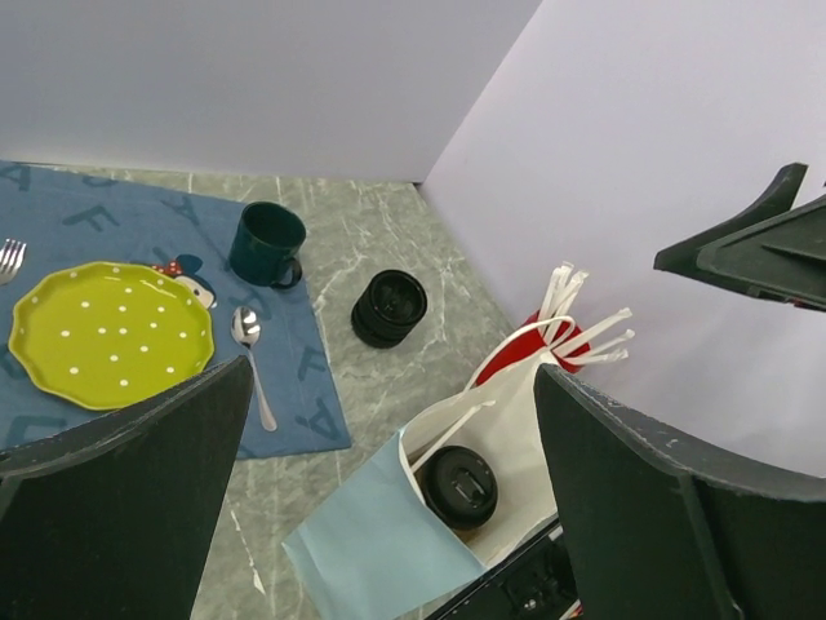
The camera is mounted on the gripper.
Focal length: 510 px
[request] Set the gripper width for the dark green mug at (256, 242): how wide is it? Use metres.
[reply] 0.085 metres.
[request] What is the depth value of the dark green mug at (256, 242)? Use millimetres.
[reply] 652 millimetres.
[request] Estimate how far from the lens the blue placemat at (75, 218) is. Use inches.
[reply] 24.7 inches.
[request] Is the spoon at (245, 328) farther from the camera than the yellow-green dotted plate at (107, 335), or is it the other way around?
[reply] The spoon.
